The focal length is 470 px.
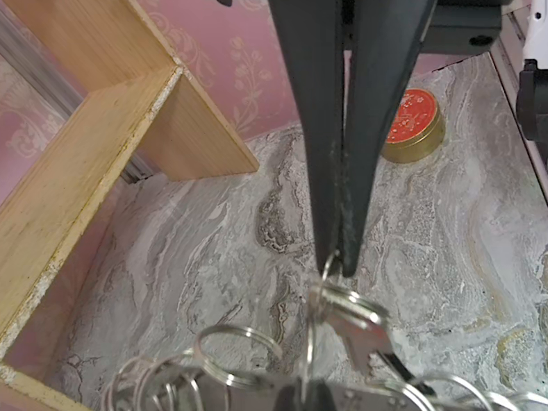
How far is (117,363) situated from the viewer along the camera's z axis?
2.251 ft

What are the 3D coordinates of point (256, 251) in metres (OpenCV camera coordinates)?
(-0.022, 0.056, 0.668)

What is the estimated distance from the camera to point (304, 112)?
109 mm

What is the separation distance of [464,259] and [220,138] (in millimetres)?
403

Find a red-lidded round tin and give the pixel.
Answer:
(413, 125)

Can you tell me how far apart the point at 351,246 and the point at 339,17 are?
0.168 feet

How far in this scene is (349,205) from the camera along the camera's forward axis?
11.2 cm

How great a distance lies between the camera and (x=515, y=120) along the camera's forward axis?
1.834ft

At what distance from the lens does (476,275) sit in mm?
479

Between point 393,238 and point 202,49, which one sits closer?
point 393,238

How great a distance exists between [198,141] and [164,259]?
183 mm

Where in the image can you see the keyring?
(360,327)

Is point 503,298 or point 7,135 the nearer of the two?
point 503,298

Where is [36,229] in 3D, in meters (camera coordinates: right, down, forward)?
(-0.263, 0.021, 0.550)

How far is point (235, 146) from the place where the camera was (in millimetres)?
742

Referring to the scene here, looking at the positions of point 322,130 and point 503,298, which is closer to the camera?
point 322,130

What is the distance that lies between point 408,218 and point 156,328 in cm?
37.2

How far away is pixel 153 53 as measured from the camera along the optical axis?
636mm

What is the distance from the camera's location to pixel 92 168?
576mm
